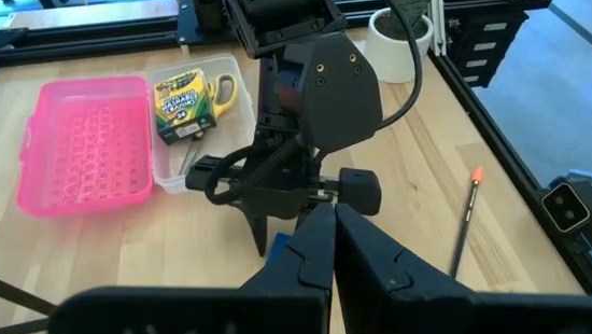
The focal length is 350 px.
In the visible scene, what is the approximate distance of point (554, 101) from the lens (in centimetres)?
170.1

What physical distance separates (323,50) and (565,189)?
321 mm

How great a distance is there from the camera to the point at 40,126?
1.582 feet

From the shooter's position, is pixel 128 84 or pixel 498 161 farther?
pixel 128 84

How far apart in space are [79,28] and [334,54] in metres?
0.588

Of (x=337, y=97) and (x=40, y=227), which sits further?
(x=40, y=227)

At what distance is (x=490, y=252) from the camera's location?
377 millimetres

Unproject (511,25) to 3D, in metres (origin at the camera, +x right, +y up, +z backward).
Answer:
(0.435, 0.286, -0.684)

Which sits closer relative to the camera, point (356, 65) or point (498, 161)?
point (356, 65)

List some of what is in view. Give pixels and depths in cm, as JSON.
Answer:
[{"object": "crayon box", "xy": [183, 102], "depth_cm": 46.9}]

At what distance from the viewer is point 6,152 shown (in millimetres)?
465

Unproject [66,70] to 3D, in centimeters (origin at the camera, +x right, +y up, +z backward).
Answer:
(-37.8, 15.9, -57.0)

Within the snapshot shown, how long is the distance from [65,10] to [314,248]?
2.649 ft

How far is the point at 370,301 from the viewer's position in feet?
0.220

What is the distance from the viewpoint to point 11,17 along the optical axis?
0.652 meters

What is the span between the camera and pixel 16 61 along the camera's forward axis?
0.575m

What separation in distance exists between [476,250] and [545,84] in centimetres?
186.2

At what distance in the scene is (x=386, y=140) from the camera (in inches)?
18.68
